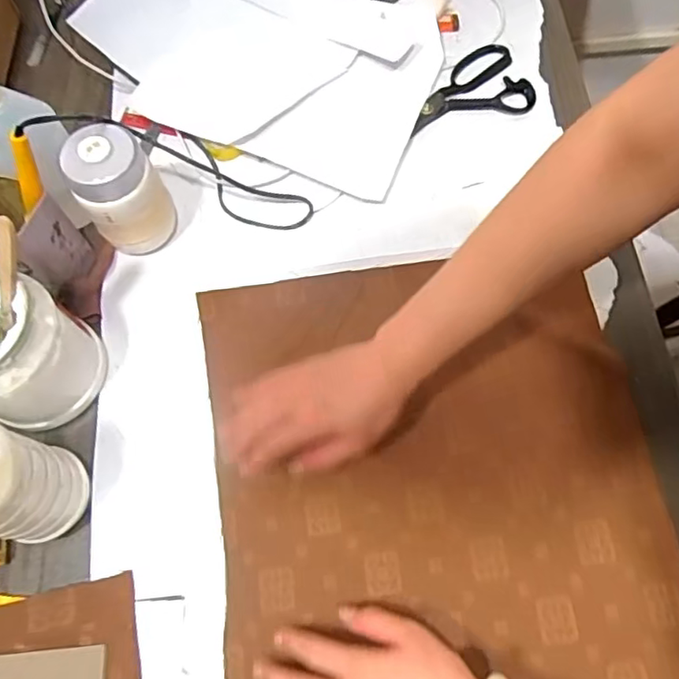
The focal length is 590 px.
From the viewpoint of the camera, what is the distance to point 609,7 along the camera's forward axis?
1056 mm

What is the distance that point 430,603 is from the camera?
1.626 ft

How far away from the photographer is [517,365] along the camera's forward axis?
0.558m

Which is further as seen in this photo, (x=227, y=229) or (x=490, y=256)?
(x=227, y=229)

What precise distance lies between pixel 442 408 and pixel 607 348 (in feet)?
0.547

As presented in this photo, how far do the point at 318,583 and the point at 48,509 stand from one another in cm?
22.8

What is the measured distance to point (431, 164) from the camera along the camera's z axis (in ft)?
2.117

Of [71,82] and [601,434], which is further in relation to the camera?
[71,82]

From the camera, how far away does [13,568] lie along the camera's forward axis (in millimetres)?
513

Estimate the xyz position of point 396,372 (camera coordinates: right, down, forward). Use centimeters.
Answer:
(4.3, 2.5, 44.4)

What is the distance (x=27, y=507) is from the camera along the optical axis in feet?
1.447

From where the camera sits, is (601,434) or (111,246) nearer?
(601,434)

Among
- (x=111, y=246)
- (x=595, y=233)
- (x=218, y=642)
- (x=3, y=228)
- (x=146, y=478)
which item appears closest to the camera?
(x=595, y=233)

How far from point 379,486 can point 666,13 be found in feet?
3.528

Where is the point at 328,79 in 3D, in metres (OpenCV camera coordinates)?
(-0.013, -0.305, 0.686)

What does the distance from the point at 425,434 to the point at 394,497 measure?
63 millimetres

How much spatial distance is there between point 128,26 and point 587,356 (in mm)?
652

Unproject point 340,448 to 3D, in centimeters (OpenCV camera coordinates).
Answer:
(0.1, 8.6, 46.9)

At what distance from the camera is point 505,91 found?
67.0cm

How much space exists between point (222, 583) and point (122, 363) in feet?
0.748

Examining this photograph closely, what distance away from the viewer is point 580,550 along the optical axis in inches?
19.99

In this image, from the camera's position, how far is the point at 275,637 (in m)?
0.470

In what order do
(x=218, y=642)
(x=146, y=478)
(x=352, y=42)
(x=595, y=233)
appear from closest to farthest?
(x=595, y=233), (x=218, y=642), (x=146, y=478), (x=352, y=42)
